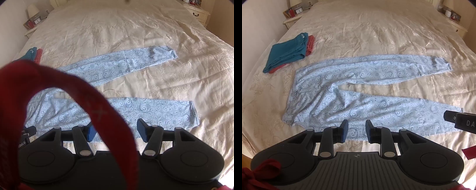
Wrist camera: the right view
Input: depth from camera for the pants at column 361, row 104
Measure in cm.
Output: 36.5cm
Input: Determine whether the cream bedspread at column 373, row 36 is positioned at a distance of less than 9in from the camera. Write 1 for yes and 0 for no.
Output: 0
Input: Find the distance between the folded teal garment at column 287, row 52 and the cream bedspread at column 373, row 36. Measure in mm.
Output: 490mm
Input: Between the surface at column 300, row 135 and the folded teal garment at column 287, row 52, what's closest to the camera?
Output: the surface at column 300, row 135
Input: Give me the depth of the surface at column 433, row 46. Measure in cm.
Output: 47.3cm
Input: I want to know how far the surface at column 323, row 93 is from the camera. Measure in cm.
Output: 39.2cm
